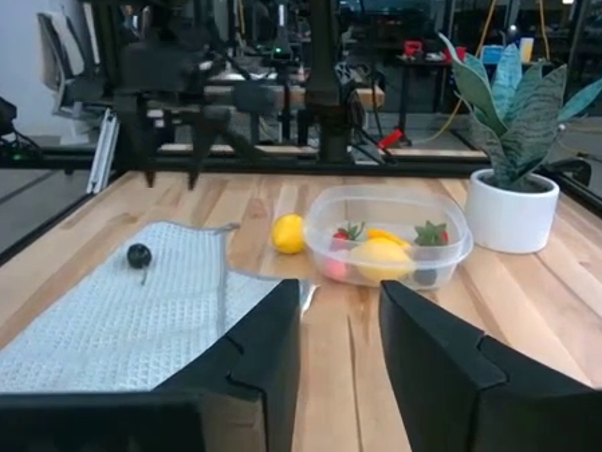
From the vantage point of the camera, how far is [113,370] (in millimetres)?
301

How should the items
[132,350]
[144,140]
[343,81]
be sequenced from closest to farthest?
[132,350] < [144,140] < [343,81]

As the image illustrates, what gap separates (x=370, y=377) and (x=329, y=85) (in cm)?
48.2

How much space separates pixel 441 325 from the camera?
8.0 centimetres

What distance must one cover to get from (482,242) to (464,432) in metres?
0.48

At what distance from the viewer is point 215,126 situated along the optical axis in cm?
41.1

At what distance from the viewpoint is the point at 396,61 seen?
4.14 m

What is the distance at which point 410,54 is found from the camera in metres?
4.08

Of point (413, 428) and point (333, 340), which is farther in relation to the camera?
point (333, 340)

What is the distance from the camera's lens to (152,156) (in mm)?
424

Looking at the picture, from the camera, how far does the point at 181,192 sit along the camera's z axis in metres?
0.67

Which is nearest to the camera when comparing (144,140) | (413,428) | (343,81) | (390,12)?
(413,428)

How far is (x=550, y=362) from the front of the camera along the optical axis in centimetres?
32.7

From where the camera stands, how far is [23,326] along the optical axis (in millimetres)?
367

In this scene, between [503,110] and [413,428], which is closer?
[413,428]

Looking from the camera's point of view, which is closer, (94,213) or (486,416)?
(486,416)

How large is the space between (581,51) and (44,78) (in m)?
4.68

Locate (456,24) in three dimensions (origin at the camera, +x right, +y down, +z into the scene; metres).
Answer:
(1.449, -1.873, 4.006)

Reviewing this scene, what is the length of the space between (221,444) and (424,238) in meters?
0.45

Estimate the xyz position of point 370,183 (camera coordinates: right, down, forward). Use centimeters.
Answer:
(11.4, -7.0, 71.4)

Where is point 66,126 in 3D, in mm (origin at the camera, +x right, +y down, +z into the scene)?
(-1946, -824, 3633)

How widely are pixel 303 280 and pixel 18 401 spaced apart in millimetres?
397

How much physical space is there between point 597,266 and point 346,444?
36.7 centimetres
